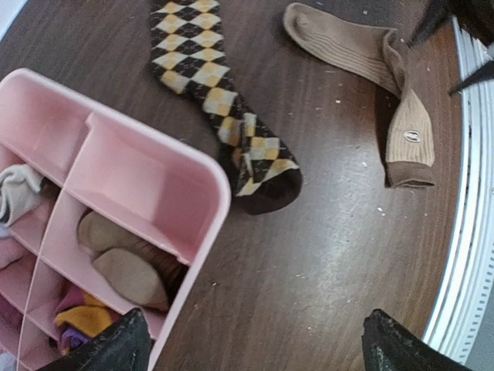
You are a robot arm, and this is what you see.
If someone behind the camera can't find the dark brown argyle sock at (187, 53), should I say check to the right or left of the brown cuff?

left

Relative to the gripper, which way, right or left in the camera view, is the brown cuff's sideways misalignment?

right

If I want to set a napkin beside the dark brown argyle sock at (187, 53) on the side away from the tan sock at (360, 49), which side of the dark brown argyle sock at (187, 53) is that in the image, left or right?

left

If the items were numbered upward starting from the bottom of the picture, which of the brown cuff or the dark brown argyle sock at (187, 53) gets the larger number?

the dark brown argyle sock

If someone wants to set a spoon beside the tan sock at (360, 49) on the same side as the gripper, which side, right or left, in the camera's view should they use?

left

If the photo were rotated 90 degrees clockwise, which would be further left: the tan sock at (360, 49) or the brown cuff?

the brown cuff

